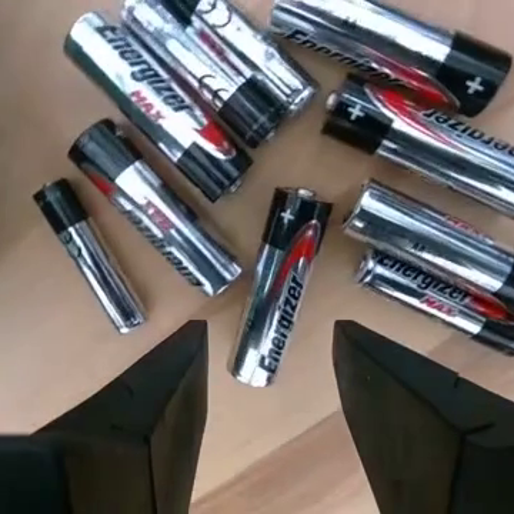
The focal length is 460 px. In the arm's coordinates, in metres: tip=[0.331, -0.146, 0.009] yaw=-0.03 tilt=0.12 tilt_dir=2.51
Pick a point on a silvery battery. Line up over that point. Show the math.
Silvery battery: pixel (414, 233)
Where the gripper would land: (269, 332)
Gap right in the picture ~ 0.032 m
Gap up in the picture ~ 0.026 m
Picture right, in the arm's axes = (cos(yaw), sin(yaw)) = (cos(-0.03), sin(-0.03)) = (1.000, -0.030)
Picture up, in the arm's axes = (-sin(yaw), cos(yaw)) = (0.030, 1.000)
Move = gap right * picture right + gap up * picture up = 0.032 * (1.000, -0.030) + 0.026 * (0.030, 1.000) = (0.033, 0.025) m
Target = tip + move = (0.331, -0.146) + (0.033, 0.025) = (0.364, -0.121) m
Length of the move = sqrt(0.033**2 + 0.025**2) = 0.041 m
Lined up to begin with (within 0.02 m)? 0.041 >= 0.02, so no
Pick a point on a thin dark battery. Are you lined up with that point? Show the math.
Thin dark battery: pixel (469, 311)
Where the gripper would land: (269, 332)
Gap right in the picture ~ 0.047 m
Gap up in the picture ~ 0.007 m
Picture right, in the arm's axes = (cos(yaw), sin(yaw)) = (cos(-0.03), sin(-0.03)) = (1.000, -0.030)
Picture up, in the arm's axes = (-sin(yaw), cos(yaw)) = (0.030, 1.000)
Move = gap right * picture right + gap up * picture up = 0.047 * (1.000, -0.030) + 0.007 * (0.030, 1.000) = (0.047, 0.006) m
Target = tip + move = (0.331, -0.146) + (0.047, 0.006) = (0.378, -0.140) m
Length of the move = sqrt(0.047**2 + 0.006**2) = 0.047 m
Lined up (within 0.02 m)? 0.047 >= 0.02, so no
